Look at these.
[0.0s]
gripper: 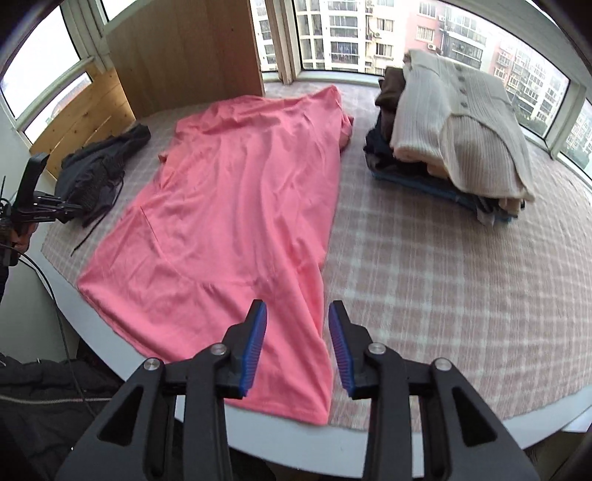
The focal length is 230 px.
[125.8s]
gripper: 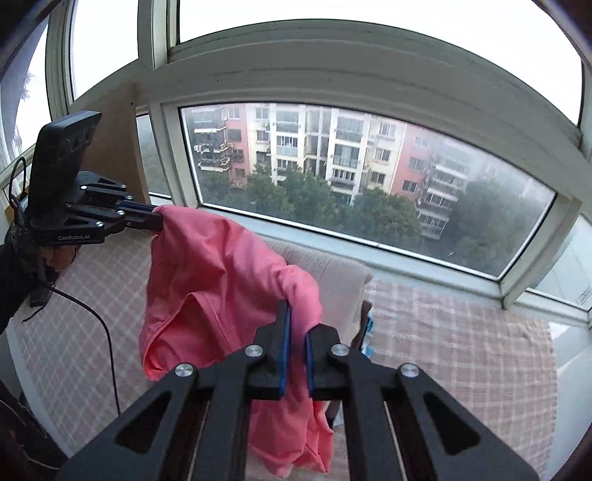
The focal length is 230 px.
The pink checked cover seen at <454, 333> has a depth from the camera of 14.3 inches.
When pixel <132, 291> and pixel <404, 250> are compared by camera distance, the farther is pixel <404, 250>.
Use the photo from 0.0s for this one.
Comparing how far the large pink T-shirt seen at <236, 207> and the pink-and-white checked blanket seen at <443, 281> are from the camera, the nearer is the pink-and-white checked blanket.
